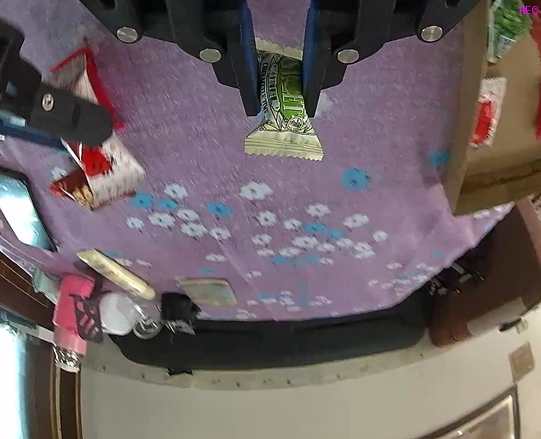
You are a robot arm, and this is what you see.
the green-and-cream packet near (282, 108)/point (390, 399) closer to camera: the green-and-cream packet near (282, 108)
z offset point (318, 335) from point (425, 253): 99.0 centimetres
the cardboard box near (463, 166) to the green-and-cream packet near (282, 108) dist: 15.9 centimetres
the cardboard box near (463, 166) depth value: 16.8 centimetres
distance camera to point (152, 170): 20.8 centimetres
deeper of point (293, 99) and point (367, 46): point (293, 99)
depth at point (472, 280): 106.3 centimetres
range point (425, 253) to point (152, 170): 38.3 centimetres
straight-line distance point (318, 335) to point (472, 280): 84.3 centimetres
